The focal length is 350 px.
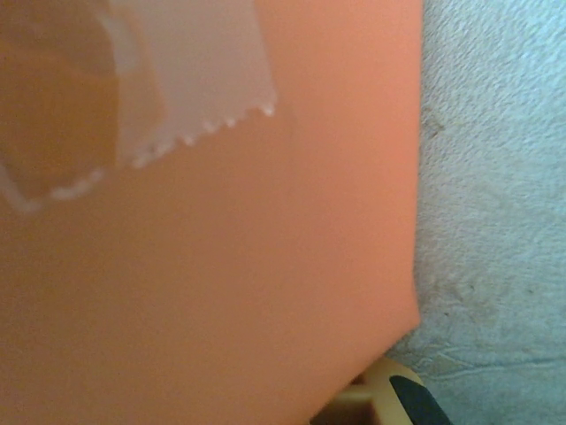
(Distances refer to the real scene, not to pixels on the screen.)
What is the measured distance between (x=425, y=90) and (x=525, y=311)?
0.041 metres

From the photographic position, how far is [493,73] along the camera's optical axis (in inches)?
2.15

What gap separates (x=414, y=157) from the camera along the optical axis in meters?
0.064

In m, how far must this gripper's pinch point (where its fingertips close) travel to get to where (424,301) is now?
0.041

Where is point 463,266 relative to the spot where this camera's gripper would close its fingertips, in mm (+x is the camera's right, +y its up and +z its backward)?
(32, 24, 32)

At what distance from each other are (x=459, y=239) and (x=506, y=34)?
0.033 m

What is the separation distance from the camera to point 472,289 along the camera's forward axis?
62mm

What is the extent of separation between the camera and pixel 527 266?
0.055 metres

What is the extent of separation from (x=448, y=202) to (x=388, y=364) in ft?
0.110

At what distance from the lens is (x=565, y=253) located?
0.171 ft

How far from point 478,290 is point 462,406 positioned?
0.078 feet

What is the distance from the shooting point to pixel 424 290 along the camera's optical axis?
0.221 feet

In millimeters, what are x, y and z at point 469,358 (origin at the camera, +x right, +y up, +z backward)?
(35, -27, -64)

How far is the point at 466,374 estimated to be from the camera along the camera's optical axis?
64 millimetres

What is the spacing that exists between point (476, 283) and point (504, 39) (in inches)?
1.57

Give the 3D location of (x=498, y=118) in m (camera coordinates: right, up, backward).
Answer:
(0.035, 0.015, -0.055)

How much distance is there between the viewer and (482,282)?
2.38 inches

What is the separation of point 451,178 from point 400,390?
0.124 feet

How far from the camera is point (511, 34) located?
5.2 centimetres

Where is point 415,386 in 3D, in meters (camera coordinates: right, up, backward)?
(0.024, -0.031, -0.061)
